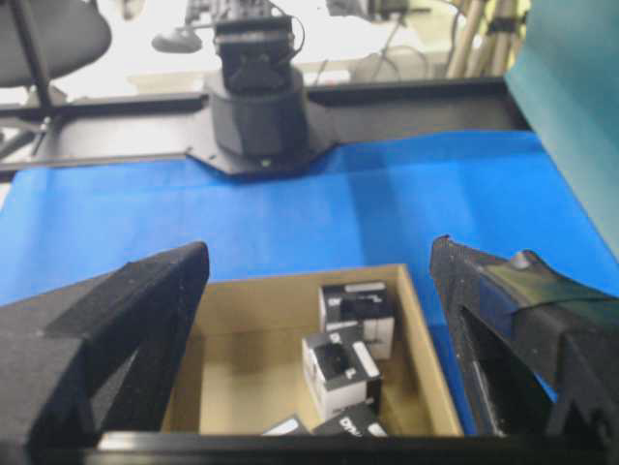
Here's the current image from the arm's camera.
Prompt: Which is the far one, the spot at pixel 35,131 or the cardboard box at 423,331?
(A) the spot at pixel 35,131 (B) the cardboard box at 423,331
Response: A

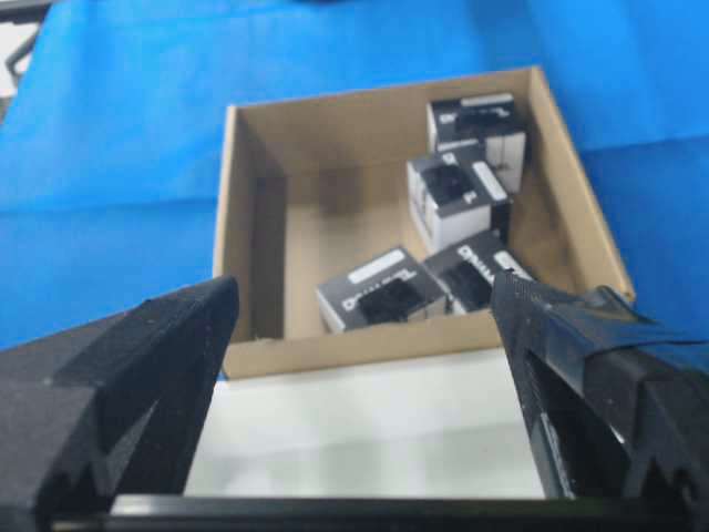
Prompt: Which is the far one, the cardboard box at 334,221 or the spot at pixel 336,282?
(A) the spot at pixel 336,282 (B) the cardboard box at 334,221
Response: B

